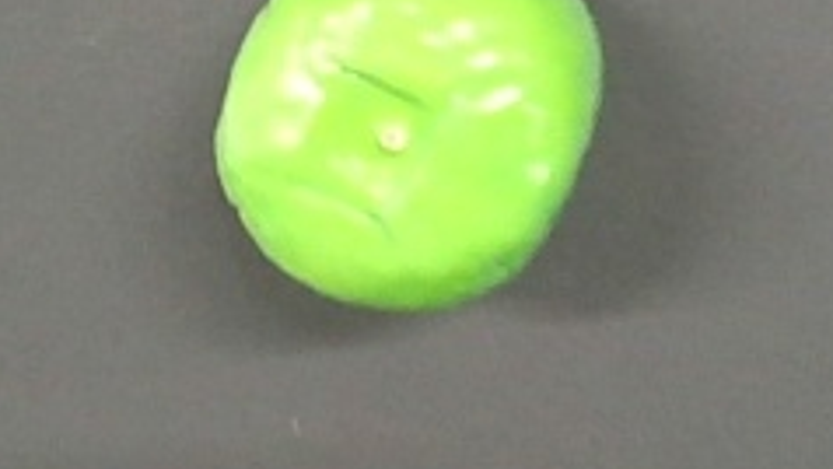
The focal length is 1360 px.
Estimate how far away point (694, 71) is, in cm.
29.2
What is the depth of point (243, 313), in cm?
30.4
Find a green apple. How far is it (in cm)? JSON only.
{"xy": [407, 117], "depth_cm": 23.0}
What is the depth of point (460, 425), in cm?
30.6
